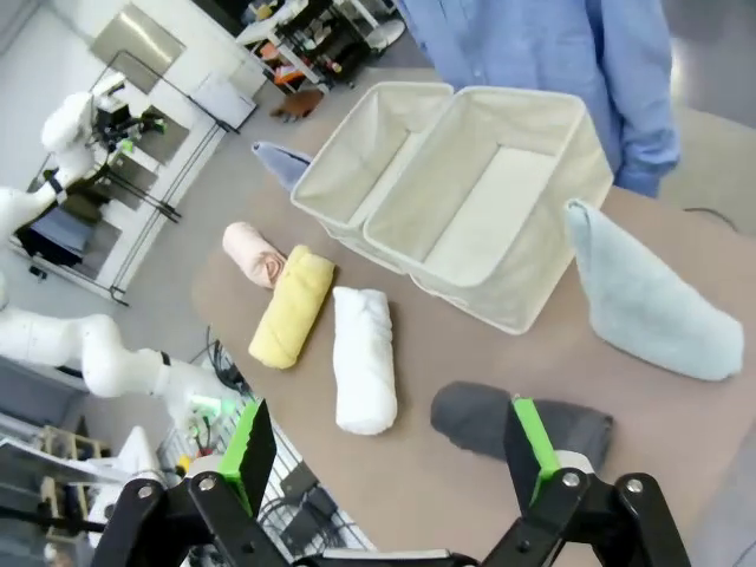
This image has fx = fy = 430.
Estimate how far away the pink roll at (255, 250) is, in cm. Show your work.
True size ≈ 7.6 cm
Opposite edges: (240, 267), (265, 241)
Size in pixels = √((265 − 240)² + (267 − 241)²) = 36 px
Distance from the camera = focal length × true size / size in pixels = 430 × 7.6 / 36 = 90.8 cm
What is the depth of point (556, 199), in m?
0.453
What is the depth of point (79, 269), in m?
3.685
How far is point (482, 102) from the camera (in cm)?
58.0
